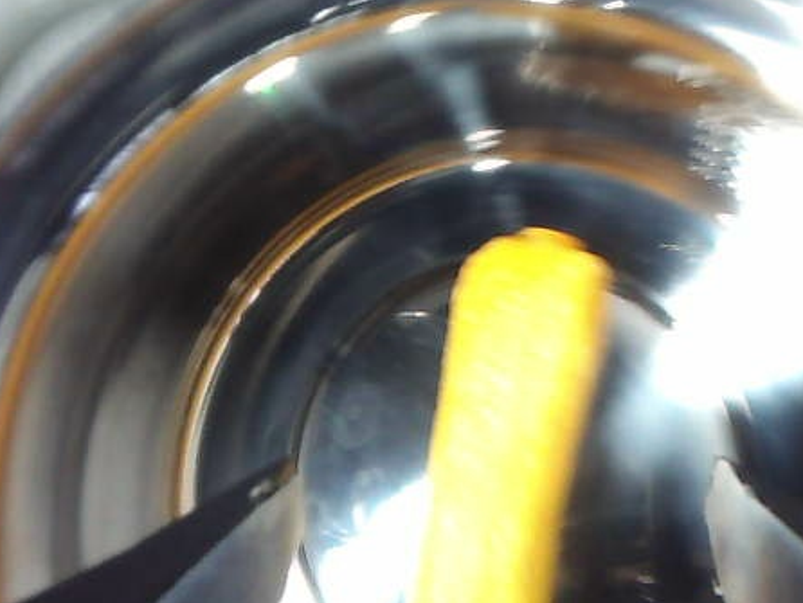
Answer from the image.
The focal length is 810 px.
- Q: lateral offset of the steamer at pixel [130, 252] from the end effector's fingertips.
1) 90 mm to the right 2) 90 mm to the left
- 2
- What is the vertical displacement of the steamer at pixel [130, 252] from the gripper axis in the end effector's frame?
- 17 mm up
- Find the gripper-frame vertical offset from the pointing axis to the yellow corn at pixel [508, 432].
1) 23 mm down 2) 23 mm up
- 1
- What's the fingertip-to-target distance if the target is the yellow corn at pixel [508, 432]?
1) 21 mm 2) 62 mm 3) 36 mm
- 2
